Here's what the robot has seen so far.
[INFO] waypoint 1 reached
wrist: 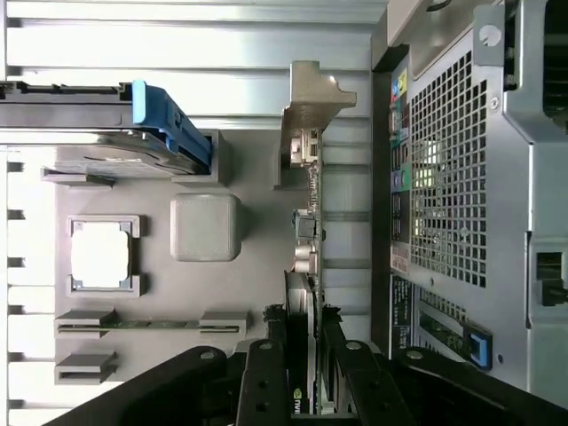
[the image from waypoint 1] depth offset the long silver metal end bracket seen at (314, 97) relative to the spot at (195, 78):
-174 millimeters
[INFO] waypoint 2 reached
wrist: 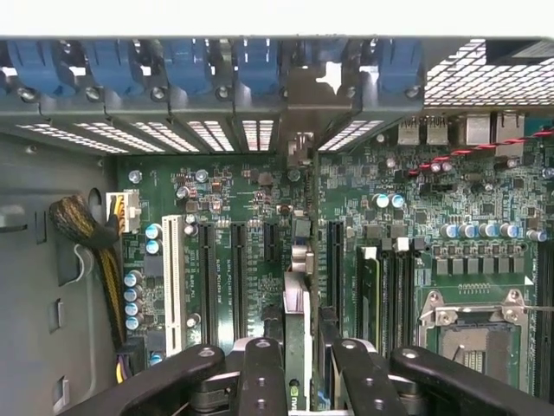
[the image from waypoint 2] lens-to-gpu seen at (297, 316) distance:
135 millimeters
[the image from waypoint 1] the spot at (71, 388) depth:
292 millimeters
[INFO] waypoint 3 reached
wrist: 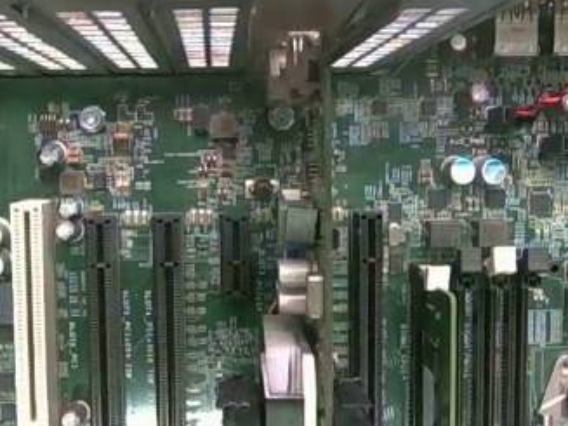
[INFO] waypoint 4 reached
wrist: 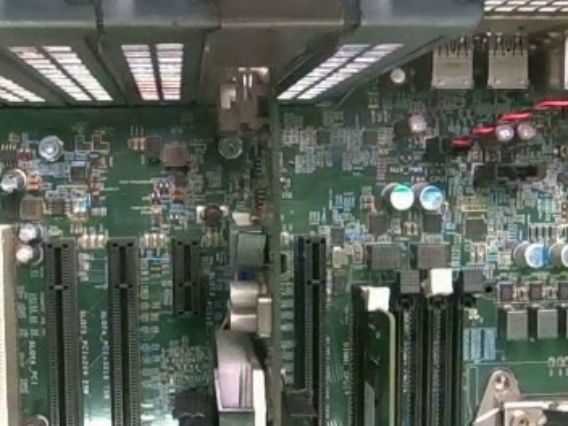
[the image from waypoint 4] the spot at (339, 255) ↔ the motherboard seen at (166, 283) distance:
58 millimeters
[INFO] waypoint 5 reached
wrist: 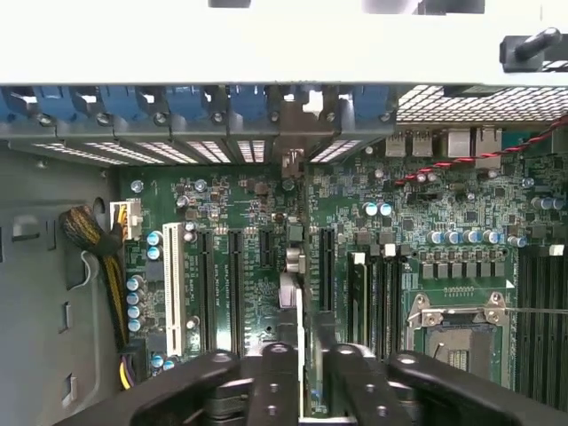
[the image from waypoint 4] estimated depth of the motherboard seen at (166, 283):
207 millimeters
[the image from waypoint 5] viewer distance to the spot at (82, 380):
191 millimeters
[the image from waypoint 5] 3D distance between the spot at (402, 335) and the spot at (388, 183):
108 millimeters
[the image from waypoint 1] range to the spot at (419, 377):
95 millimeters
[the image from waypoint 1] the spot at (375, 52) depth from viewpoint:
271 millimeters
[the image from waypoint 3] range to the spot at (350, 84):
214 millimeters
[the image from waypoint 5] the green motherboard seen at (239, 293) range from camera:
237 millimeters
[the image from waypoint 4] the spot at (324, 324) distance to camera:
213 millimeters
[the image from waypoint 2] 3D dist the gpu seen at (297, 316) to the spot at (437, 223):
136 millimeters
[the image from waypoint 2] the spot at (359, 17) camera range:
68 millimeters
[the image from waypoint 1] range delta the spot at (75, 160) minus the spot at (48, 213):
-108 millimeters
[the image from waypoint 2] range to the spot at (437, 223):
224 millimeters
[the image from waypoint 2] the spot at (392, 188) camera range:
222 millimeters
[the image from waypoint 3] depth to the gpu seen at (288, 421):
136 millimeters
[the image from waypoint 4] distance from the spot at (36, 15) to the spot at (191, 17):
24 millimeters
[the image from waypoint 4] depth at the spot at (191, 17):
100 millimeters
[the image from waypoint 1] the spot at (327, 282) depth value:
292 millimeters
